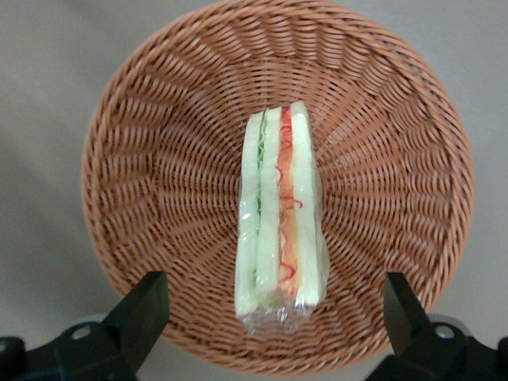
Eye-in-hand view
1. Relative to my gripper, is the basket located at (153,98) on the left or the right?
left
2. hand lined up w/ the sandwich to within 2.2 centimetres? Answer yes or no.
yes
3. In gripper-forward terms, how far away is the sandwich from the tips (cm)? No need to be exact.
7 centimetres
4. From the hand camera, give the basket's vertical offset from the gripper centerline. I need it in cm. No need to be exact.
up 8 centimetres
5. How far forward until the jaws are level with the basket (cm)? No need to be exact.
14 centimetres
